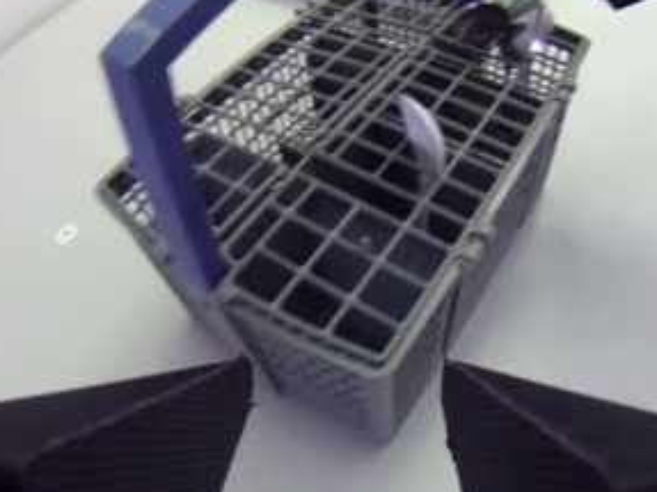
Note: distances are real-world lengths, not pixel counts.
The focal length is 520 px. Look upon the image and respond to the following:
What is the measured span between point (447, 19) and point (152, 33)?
179 millimetres

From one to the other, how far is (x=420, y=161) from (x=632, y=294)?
0.18 metres

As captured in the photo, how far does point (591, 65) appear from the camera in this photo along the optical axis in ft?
1.33

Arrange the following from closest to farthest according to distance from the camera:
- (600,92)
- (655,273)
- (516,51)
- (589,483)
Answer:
(589,483) < (516,51) < (655,273) < (600,92)

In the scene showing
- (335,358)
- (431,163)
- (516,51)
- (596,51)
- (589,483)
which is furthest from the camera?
(596,51)

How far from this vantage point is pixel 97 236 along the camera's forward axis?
35.1cm

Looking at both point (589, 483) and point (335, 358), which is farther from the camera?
point (335, 358)

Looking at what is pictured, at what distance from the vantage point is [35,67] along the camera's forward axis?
0.50 metres

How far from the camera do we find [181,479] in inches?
3.08

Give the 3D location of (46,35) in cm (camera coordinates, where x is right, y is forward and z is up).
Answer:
(-35.9, 54.6, 26.0)

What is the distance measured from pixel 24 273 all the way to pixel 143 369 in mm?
138

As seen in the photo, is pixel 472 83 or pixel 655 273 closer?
pixel 472 83

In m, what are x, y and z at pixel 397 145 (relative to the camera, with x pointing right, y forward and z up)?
(0.028, 0.210, 0.042)

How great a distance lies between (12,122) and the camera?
1.479ft

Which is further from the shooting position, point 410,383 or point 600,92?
point 600,92

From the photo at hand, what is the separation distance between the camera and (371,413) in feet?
0.68

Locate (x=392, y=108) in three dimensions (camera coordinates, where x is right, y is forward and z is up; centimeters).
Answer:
(2.7, 21.7, 5.9)

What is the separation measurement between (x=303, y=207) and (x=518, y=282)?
0.16 meters

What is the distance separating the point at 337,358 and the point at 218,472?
0.08m

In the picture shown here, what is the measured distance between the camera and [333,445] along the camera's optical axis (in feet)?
0.83

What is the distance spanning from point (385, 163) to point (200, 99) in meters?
0.10

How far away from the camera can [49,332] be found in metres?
0.31

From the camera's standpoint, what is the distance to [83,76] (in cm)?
47.3
